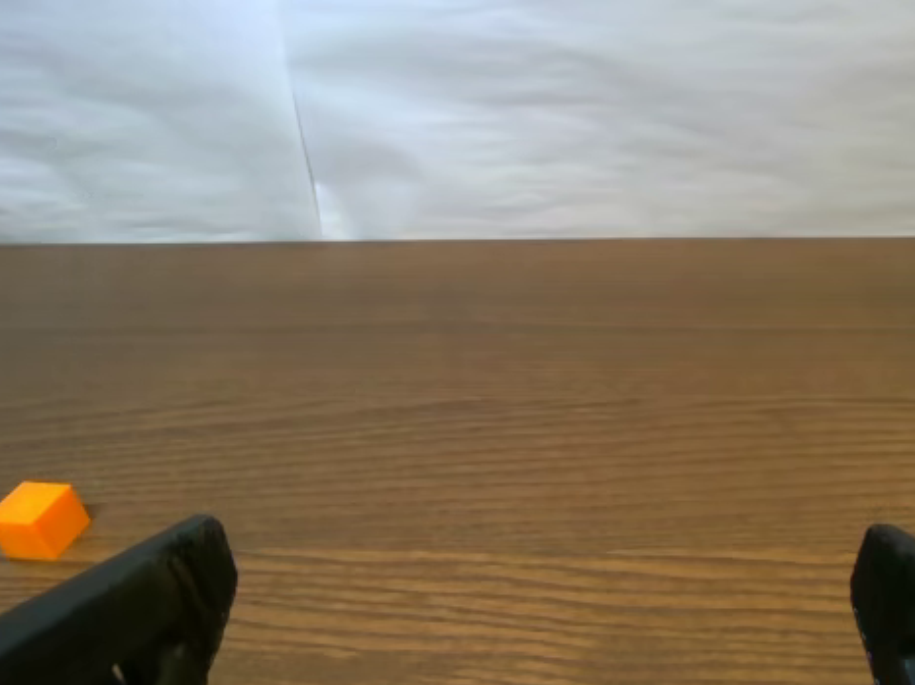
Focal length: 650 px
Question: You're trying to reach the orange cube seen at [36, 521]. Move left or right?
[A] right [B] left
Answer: [B]

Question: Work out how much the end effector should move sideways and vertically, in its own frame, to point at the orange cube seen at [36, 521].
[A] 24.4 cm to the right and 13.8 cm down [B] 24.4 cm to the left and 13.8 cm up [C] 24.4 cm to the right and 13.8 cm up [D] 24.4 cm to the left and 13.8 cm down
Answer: [D]

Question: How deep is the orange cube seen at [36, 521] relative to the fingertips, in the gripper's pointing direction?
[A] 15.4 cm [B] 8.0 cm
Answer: [A]

